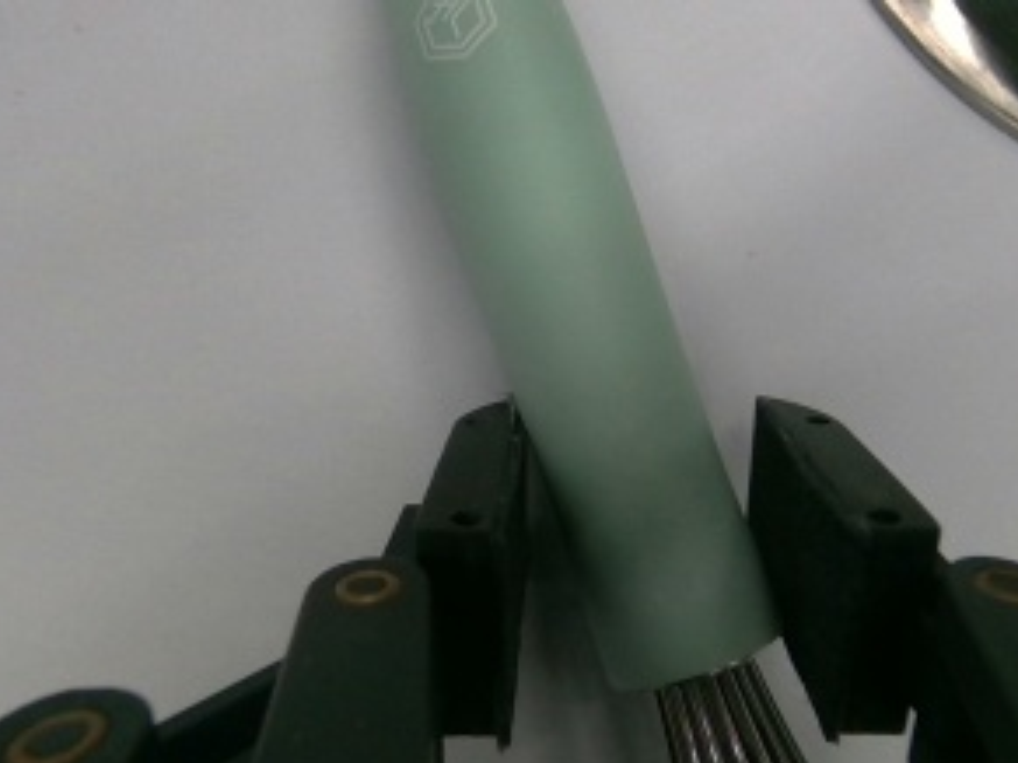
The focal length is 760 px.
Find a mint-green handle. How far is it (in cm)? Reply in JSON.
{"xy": [505, 103], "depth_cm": 8.1}
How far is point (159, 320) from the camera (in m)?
0.11
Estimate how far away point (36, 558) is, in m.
0.10
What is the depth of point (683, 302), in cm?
11.8
